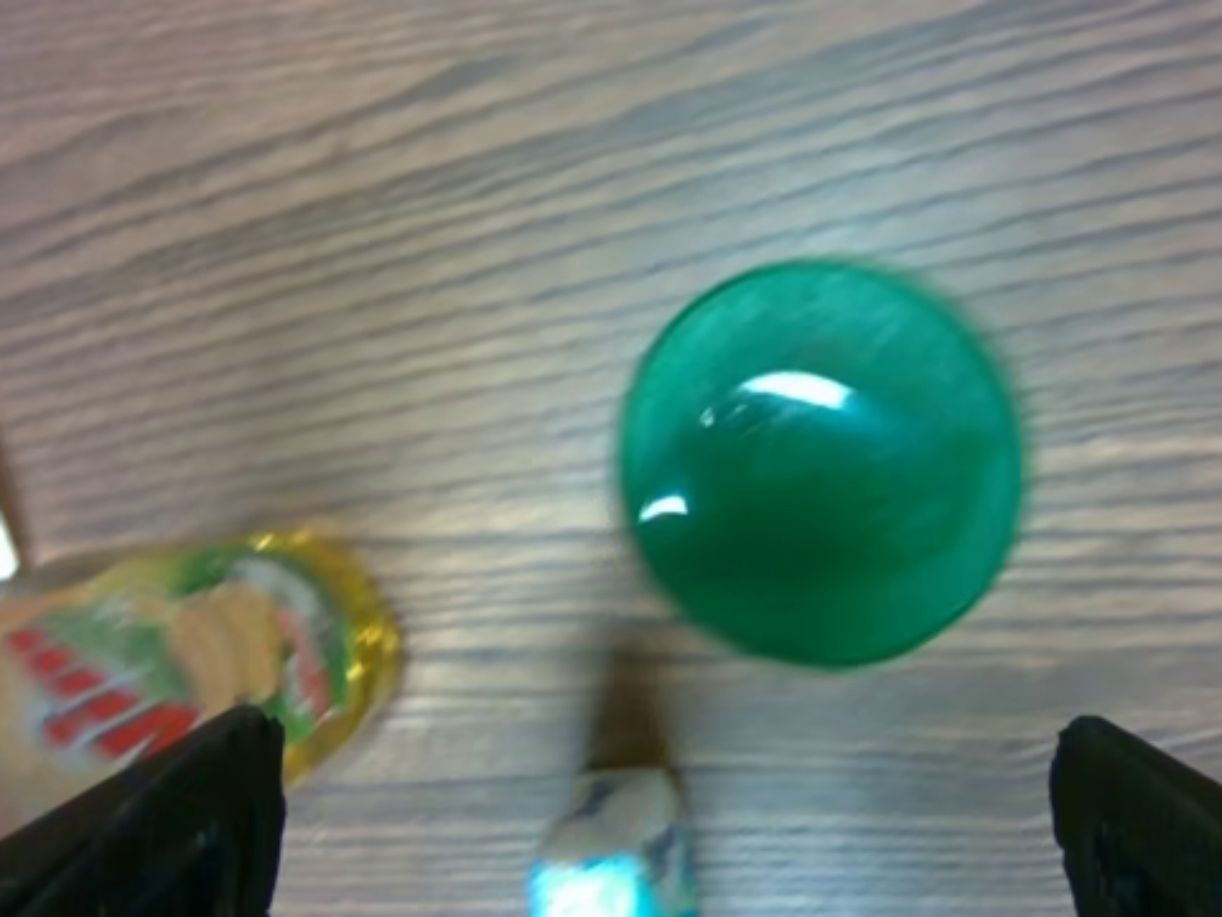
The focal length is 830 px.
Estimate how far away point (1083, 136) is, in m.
0.208
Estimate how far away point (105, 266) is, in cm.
23.2
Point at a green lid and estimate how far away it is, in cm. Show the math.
Pixel: (793, 416)
Endpoints: (819, 263), (819, 666)
Size in the image = 666 - 263 = 403 px
Real size ≈ 6.4 cm
Depth = focal length × real size / size in the image = 830 × 6.4 / 403 = 13.2 cm
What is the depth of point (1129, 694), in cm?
20.5
